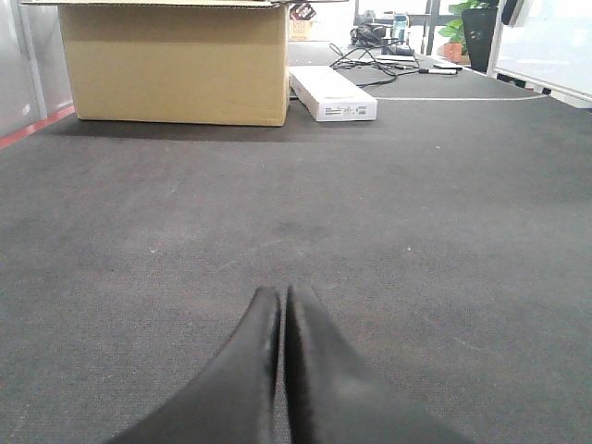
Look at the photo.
pixel (202,236) range from camera = 533 millimetres.
pixel (573,365) range from camera = 346 millimetres.
pixel (425,376) range from camera = 310 millimetres.
pixel (100,211) range from camera = 581 millimetres.
pixel (398,274) range from camera = 423 millimetres.
